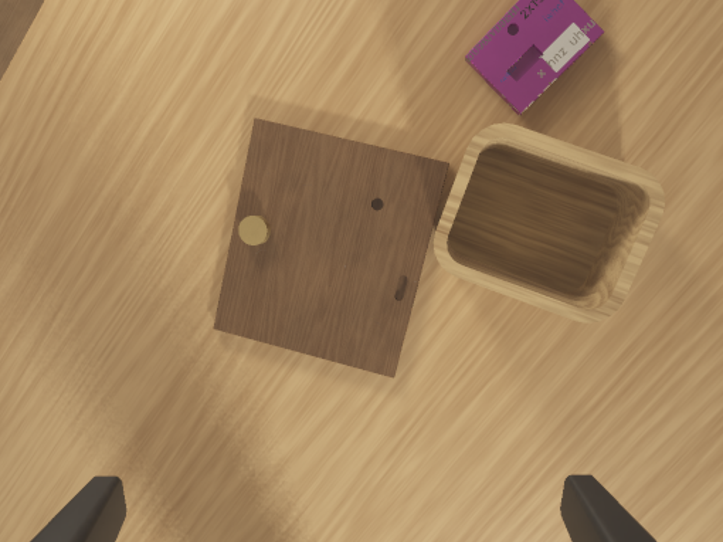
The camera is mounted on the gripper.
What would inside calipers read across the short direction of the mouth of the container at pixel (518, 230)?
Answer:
approximately 8.2 cm
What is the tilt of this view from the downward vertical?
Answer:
approximately 10 degrees
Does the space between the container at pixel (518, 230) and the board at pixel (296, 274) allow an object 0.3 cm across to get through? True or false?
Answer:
true
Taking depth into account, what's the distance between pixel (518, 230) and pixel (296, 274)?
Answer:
approximately 17.1 cm
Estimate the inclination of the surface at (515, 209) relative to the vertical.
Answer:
approximately 90 degrees
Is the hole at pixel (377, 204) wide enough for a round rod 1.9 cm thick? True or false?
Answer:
false
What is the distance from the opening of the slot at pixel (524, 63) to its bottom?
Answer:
approximately 0.5 cm
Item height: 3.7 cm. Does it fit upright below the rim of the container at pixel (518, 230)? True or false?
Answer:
true
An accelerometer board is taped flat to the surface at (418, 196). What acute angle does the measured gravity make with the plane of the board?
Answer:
approximately 90 degrees
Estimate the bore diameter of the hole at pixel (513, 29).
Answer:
approximately 0.8 cm
